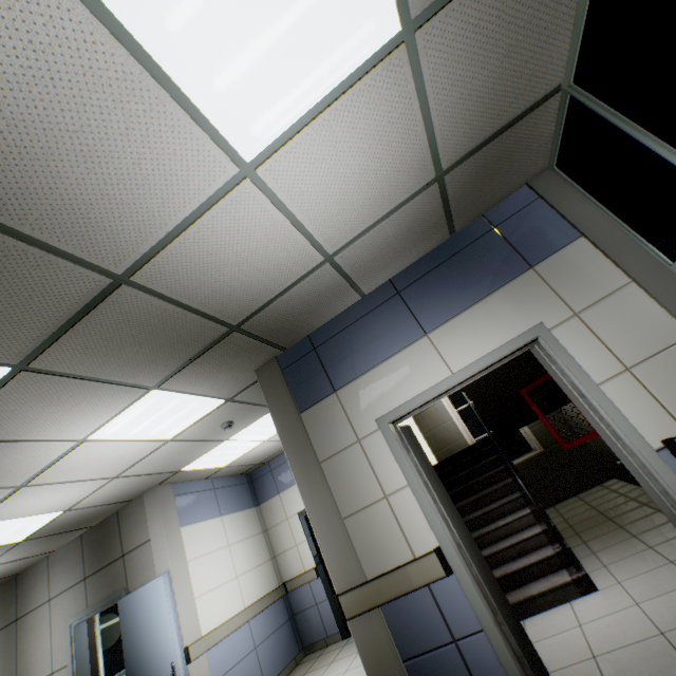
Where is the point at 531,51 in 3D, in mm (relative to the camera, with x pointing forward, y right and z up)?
(1946, 1116, 1651)

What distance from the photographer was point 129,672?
15.0ft

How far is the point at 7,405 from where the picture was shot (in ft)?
8.11

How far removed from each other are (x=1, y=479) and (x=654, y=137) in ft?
19.0

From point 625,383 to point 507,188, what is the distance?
1793 millimetres

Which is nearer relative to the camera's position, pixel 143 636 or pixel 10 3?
pixel 10 3

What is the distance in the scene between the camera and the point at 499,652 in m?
2.21

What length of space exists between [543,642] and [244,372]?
12.1 feet

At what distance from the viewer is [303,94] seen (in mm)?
1615

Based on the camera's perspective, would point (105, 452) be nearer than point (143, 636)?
Yes

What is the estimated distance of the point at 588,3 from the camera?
180 centimetres

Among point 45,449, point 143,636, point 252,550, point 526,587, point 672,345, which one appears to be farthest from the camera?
point 252,550

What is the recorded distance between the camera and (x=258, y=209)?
203 cm

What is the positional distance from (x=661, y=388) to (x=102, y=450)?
499 cm

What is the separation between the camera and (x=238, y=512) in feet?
21.4

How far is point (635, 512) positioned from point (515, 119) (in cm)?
542

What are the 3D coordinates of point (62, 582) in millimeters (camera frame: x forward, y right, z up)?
(5668, -4614, -4100)

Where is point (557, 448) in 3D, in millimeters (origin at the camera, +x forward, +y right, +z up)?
(7457, 4835, -2435)

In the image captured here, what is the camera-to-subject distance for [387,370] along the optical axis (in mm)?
3066

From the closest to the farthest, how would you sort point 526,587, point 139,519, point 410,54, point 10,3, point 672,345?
point 10,3
point 410,54
point 672,345
point 526,587
point 139,519

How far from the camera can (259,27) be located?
1346mm

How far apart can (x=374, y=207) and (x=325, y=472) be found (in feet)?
7.45

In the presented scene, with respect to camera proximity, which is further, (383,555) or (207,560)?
(207,560)
